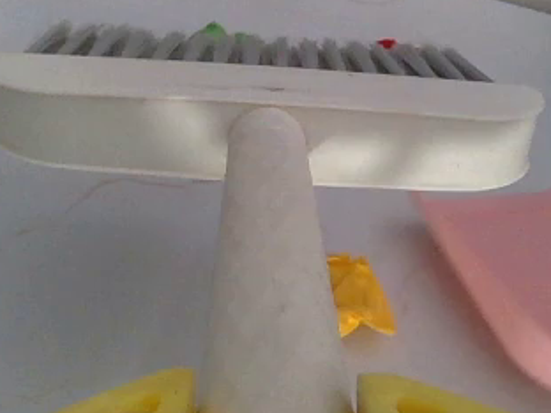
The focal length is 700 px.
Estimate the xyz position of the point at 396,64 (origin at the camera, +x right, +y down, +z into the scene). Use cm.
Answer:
(3.8, -4.4, 21.4)

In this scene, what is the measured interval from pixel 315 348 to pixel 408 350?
0.797 ft

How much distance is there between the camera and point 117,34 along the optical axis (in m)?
0.21

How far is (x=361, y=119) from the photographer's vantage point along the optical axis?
0.18 metres

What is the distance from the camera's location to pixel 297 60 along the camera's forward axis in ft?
0.69

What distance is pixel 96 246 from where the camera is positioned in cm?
30.5

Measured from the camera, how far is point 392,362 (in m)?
0.32

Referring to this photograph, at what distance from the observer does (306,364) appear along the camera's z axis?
0.10 m

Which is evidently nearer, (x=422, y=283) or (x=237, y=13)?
(x=422, y=283)

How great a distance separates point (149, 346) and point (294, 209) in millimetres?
169

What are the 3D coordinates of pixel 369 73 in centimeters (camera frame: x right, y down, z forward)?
(2.8, -4.0, 20.5)

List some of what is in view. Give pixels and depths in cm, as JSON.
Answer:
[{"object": "orange scrap", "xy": [359, 295], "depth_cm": 31.8}]

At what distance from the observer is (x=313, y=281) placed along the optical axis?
0.11 meters

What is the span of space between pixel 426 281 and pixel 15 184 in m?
0.21

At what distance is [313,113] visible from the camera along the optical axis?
0.18 m

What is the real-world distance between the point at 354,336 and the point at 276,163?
0.19 m

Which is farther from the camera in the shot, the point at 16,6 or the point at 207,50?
the point at 16,6

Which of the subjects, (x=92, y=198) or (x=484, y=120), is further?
(x=92, y=198)
